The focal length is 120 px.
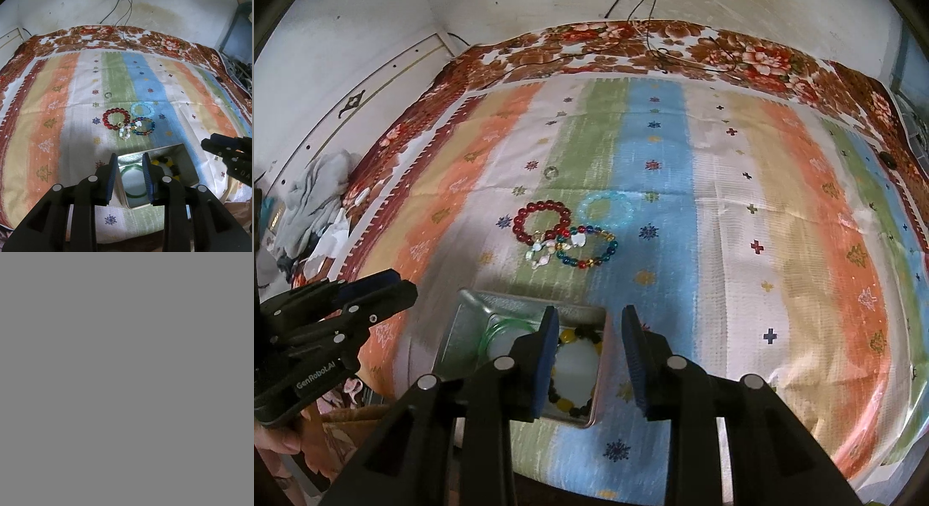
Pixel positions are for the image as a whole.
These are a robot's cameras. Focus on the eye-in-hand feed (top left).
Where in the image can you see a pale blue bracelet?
(142, 109)

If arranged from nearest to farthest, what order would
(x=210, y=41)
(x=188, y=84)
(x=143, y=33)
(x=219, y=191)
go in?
(x=219, y=191) < (x=188, y=84) < (x=143, y=33) < (x=210, y=41)

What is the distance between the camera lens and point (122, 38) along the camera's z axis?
0.712 meters

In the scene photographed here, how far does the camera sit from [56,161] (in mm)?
222

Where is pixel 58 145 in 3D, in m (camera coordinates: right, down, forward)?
(-0.159, 0.045, 0.246)

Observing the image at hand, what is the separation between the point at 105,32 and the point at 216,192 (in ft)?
3.704

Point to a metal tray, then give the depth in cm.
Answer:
[189, 161], 20.7 cm

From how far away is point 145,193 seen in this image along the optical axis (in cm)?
21.9

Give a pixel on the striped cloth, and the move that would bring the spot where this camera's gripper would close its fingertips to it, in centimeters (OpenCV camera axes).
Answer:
[50,116], offset (-22.0, -6.6, 16.0)

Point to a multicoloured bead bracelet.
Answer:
[144,125]

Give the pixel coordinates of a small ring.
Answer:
(108, 94)

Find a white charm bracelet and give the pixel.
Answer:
[125, 132]

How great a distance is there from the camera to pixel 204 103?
0.442 meters

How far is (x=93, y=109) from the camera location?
1.072 ft

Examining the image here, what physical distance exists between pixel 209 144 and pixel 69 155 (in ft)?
0.870

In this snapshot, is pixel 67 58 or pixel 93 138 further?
pixel 67 58

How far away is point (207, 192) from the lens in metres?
0.057

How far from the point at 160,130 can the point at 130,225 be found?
25.2 centimetres

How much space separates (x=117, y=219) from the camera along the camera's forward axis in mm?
180

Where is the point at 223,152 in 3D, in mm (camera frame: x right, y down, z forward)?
(123, 33, 111)

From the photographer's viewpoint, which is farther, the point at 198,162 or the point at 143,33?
the point at 143,33

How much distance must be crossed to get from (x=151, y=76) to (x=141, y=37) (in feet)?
1.865

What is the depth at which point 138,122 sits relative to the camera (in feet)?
1.063
